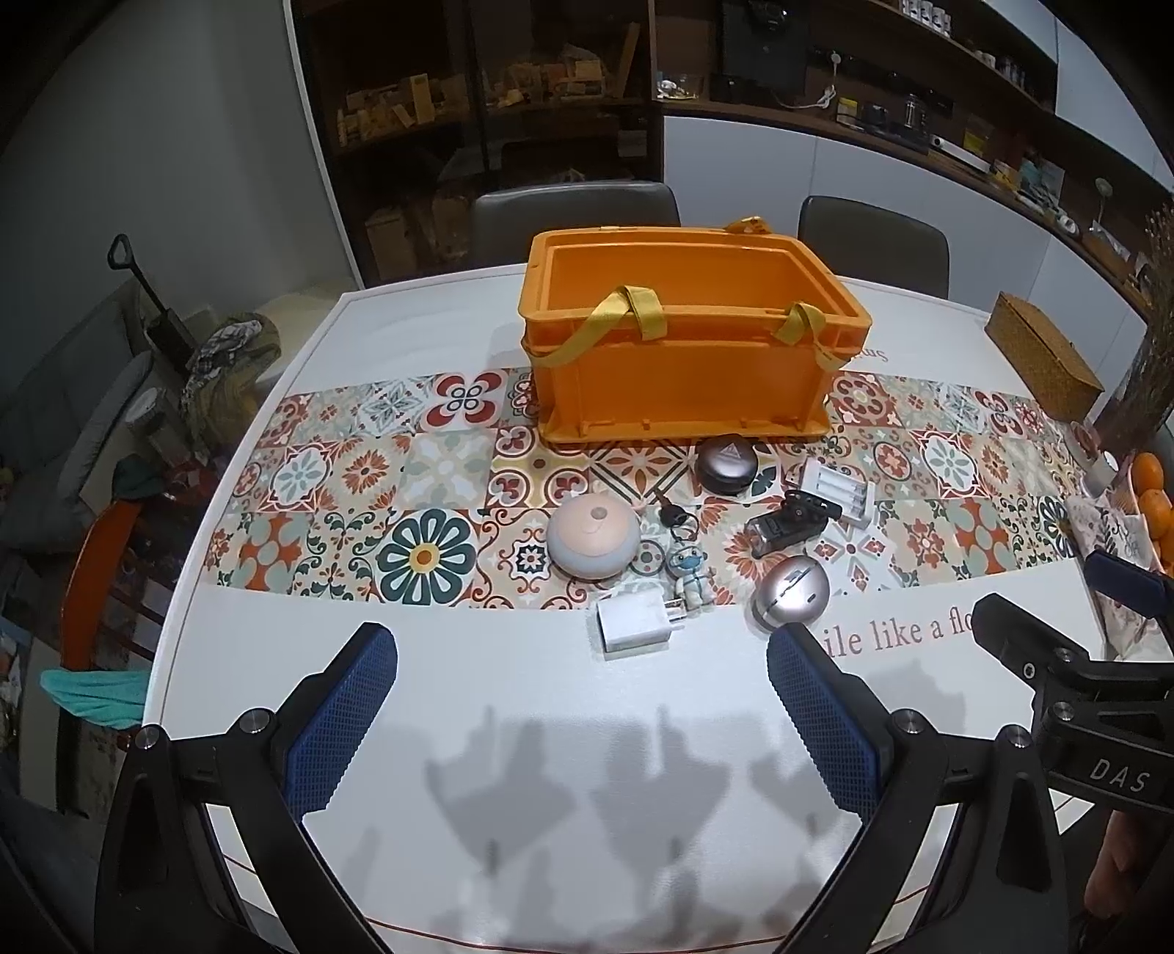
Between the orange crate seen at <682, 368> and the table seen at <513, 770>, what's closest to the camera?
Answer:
the table
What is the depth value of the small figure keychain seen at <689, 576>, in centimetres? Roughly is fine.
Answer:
32 cm
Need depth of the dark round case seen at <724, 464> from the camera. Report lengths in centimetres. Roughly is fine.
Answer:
37 cm
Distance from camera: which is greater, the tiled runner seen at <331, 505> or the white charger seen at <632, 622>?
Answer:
the tiled runner
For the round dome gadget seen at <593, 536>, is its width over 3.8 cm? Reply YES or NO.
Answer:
YES
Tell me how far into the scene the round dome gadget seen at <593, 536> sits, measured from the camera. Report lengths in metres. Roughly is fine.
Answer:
0.33 m
